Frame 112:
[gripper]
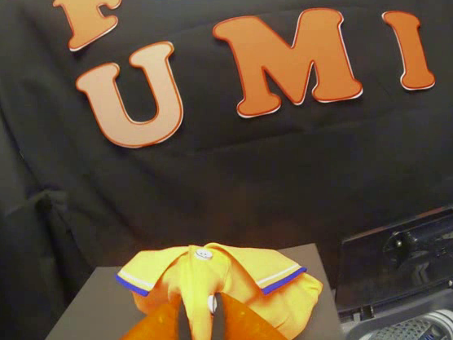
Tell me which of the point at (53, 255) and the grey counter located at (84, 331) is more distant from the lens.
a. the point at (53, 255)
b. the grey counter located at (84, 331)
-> a
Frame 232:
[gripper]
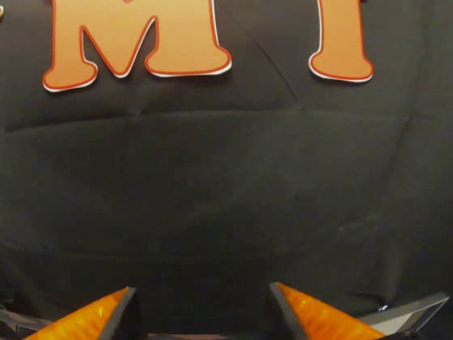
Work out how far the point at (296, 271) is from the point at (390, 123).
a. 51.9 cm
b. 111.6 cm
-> a
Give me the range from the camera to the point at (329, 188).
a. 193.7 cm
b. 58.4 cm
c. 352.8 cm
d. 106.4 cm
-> b
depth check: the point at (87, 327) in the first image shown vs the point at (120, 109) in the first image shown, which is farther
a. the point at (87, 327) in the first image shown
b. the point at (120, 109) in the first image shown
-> b
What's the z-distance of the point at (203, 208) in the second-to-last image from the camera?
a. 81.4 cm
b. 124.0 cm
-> a
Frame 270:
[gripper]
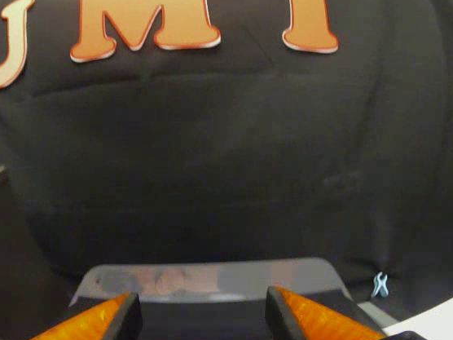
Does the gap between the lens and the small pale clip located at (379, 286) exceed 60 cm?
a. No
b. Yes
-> b
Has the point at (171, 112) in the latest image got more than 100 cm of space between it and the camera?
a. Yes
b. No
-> b
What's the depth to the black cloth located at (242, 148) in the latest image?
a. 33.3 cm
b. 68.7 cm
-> b
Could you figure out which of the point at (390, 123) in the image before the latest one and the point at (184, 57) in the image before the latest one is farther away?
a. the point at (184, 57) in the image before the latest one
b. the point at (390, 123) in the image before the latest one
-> b
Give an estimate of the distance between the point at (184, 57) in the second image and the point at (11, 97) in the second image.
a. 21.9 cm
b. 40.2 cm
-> b
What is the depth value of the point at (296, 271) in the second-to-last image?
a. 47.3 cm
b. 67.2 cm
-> b
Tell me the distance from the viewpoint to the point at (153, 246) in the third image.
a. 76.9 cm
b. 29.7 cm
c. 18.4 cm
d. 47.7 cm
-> a
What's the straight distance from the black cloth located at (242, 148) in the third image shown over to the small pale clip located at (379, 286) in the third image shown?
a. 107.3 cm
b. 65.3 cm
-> a
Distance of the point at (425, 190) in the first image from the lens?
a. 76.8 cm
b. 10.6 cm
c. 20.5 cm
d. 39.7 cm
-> a
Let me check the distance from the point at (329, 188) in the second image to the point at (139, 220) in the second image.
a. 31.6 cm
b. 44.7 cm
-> b
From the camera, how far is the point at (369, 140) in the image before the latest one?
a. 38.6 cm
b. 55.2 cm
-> b
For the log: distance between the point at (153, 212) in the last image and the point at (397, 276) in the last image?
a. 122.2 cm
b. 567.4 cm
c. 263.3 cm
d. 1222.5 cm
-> a
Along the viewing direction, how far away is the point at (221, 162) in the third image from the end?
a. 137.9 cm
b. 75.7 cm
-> b
